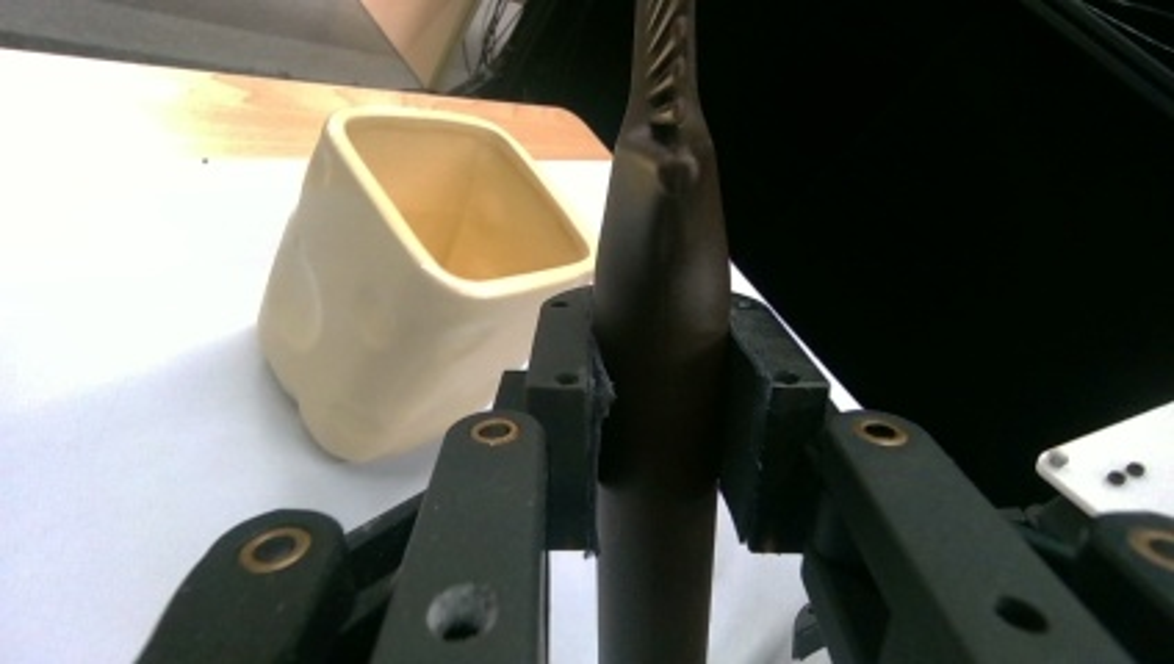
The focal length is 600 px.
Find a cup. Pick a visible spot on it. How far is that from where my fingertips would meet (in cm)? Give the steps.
Where the fingertips would meet: at (640, 343), depth ~ 11.2 cm
Cup: at (377, 347), depth ~ 18.9 cm
Ahead = object depth - fingertip depth = 18.9 - 11.2 = 7.7 cm
Right of the fingertips ~ -7.6 cm
Down from the fingertips ~ 0.3 cm
Total distance = sqrt(ahead**2 + right**2 + down**2) = sqrt(7.7**2 + (-7.6)**2 + 0.3**2) = 10.8 cm
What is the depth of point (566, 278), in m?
0.202
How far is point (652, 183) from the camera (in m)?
0.081
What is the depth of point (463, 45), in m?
1.832
